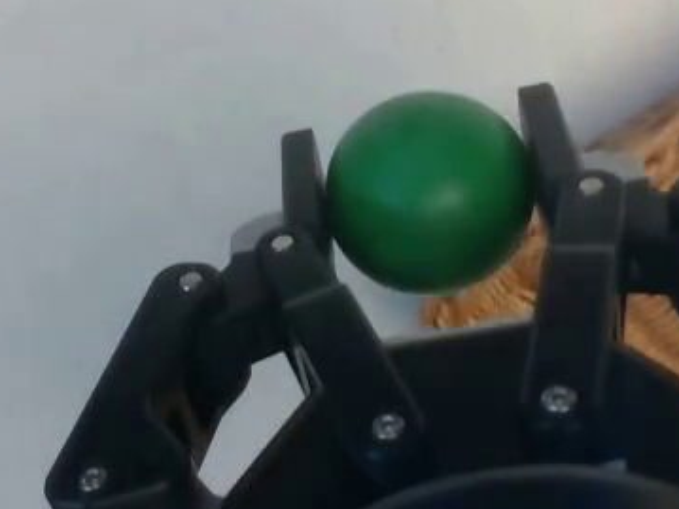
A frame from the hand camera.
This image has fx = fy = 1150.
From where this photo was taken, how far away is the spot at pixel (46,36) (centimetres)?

About 46.0 centimetres.

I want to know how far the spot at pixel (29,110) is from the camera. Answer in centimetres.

About 48.0 centimetres.

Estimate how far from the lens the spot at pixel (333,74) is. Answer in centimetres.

About 45.8 centimetres.

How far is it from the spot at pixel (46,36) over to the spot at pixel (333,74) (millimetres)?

About 115 millimetres.

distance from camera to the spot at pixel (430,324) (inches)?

About 17.2 inches.

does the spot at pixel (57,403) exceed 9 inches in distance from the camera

Yes.

